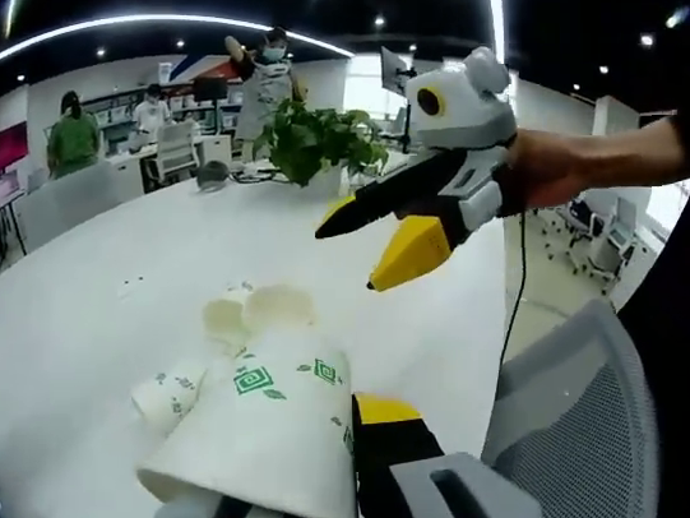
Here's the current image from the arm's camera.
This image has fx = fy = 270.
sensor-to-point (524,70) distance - 355 cm.
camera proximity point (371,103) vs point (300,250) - Point (300,250).
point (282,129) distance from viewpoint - 68 cm.
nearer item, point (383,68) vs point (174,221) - Point (174,221).
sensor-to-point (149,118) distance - 238 cm.
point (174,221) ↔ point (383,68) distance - 186 cm.
